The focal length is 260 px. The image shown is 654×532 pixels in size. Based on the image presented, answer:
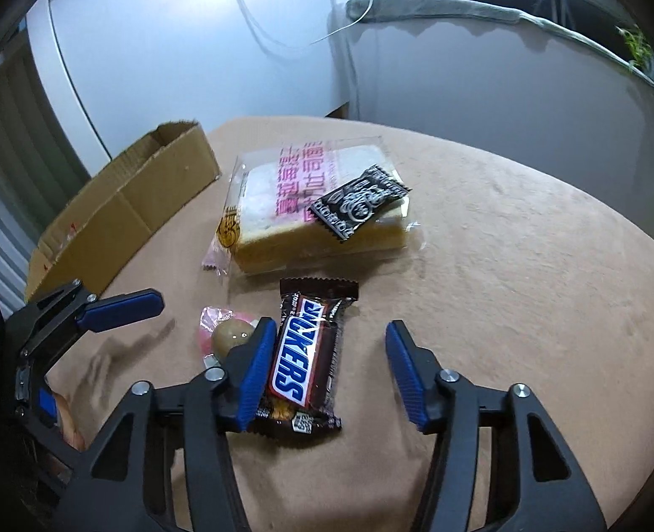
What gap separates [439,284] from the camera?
136 millimetres

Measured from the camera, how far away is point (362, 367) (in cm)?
11.7

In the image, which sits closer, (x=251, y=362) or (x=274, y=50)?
(x=251, y=362)

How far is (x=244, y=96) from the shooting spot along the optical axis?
406mm

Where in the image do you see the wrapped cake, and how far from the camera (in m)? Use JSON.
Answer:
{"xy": [278, 228], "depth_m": 0.139}

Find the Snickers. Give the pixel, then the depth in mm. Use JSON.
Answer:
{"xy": [306, 355], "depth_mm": 107}

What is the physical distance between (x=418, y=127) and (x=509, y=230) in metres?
0.59

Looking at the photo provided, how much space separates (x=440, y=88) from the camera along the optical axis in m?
0.48

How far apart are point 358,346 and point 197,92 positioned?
0.45 m

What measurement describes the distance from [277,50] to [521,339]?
1.999 ft

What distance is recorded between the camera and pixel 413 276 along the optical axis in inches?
5.59

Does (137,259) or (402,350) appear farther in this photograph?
(137,259)

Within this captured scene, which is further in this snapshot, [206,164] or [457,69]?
[457,69]

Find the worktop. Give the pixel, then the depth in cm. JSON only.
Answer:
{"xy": [517, 267], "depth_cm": 13.0}

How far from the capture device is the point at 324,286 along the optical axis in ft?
0.44

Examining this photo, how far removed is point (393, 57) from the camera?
483 millimetres

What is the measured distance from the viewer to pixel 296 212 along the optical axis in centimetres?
14.0

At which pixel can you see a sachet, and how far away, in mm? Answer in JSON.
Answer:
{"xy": [359, 201], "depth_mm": 130}

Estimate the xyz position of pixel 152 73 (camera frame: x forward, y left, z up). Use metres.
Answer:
(0.241, 0.265, 0.287)

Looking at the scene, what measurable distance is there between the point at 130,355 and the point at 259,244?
0.13 metres

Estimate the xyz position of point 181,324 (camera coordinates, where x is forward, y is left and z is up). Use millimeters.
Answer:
(148, 95, -38)

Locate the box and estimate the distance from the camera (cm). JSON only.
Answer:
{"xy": [129, 212], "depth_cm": 18.0}
